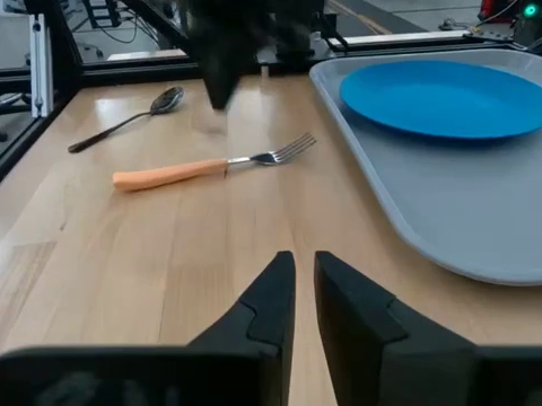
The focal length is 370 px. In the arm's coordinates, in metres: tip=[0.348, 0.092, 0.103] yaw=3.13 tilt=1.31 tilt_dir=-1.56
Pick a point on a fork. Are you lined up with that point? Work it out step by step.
Fork: pixel (213, 169)
Spot straight below the gripper: below the image
Offset right in the image ≈ -0.078 m
Offset up in the image ≈ 0.237 m
Image right, in the arm's axes = (cos(yaw), sin(yaw)) = (cos(3.13), sin(3.13)) = (-1.000, 0.012)
Image up, in the arm's axes = (-sin(yaw), cos(yaw)) = (-0.012, -1.000)
Move = offset right × image right + offset up × image up = -0.078 × (-1.000, 0.012) + 0.237 × (-0.012, -1.000) = (0.075, -0.238) m
Target = tip + move = (0.348, 0.092) + (0.075, -0.238) = (0.423, -0.146) m
Distance to move = √(0.075² + (-0.238)²) = 0.250 m
Lined up (within 0.02 m)? 0.250 ≥ 0.02, so no
